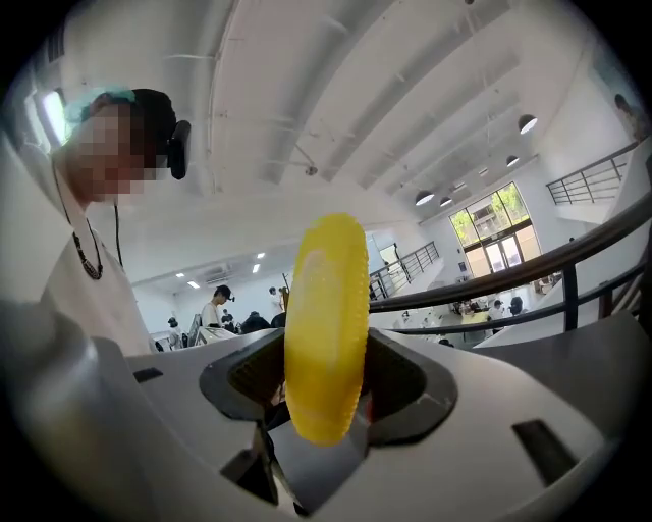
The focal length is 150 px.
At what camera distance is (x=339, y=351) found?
7.4cm

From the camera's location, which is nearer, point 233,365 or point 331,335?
point 233,365

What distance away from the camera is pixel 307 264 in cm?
8.6

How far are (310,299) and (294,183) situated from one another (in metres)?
3.193

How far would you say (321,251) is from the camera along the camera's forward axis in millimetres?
85

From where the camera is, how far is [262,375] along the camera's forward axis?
67 millimetres

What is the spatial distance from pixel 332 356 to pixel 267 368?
0.037 metres

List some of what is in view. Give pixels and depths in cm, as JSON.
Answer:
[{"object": "corn", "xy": [326, 306], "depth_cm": 7.9}]

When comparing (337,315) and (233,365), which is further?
(337,315)

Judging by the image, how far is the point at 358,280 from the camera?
83mm

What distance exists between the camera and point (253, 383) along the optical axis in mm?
60

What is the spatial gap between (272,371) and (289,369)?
1.0cm

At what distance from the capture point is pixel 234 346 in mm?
68

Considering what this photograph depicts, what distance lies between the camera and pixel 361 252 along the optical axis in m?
0.086

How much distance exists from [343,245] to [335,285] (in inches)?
0.89

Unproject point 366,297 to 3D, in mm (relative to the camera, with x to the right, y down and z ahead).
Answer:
(23, 22, 85)

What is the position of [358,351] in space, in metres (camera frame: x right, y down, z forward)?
(0.018, 0.052, 0.078)

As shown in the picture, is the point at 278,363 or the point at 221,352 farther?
the point at 278,363
